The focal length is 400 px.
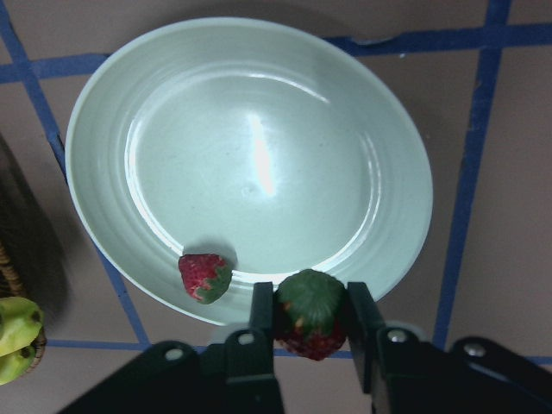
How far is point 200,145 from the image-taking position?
0.223 metres

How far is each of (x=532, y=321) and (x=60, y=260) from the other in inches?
13.29

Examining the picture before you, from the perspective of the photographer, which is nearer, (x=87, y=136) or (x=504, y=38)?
(x=504, y=38)

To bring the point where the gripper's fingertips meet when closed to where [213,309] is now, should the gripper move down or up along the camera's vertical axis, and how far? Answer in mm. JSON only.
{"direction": "down", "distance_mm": 32}

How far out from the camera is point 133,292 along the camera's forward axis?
30.6 cm

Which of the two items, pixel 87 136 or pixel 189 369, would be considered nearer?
pixel 189 369

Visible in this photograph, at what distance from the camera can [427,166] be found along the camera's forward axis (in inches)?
7.57

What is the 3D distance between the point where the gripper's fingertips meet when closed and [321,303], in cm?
1.8

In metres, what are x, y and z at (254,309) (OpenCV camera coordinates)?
(-0.009, 0.034, 0.131)

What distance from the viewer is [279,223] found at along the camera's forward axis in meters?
0.247

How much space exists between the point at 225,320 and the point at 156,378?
0.185 metres

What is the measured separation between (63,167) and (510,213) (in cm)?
26.8

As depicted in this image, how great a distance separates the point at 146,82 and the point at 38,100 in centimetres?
7.4

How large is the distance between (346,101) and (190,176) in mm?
100

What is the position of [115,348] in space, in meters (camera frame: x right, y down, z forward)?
(-0.146, 0.124, 0.350)

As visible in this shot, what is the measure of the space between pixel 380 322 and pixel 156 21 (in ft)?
0.551

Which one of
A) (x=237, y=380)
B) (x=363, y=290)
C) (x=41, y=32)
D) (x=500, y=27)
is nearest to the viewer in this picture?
(x=237, y=380)

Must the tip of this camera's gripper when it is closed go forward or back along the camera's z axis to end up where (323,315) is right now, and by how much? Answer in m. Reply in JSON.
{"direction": "back", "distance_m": 0.019}

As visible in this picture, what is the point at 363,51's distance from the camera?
190 millimetres

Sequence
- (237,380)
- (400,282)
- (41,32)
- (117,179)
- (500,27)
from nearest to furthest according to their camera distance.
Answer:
(237,380) → (500,27) → (41,32) → (117,179) → (400,282)

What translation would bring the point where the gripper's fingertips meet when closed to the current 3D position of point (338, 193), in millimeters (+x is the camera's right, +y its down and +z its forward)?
(20, -46, 71)

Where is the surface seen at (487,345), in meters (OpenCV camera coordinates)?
(0.052, 0.036, 0.103)

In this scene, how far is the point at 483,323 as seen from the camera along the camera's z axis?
28.3 centimetres

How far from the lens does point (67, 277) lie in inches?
11.95

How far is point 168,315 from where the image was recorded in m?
0.317

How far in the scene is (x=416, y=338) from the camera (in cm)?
10.9

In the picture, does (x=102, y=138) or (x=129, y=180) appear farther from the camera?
(x=129, y=180)
